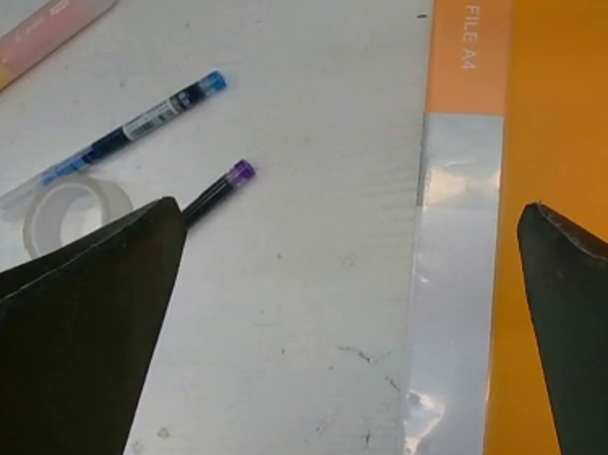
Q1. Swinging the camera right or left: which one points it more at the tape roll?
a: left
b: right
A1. a

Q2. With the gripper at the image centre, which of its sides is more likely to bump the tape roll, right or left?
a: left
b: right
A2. a

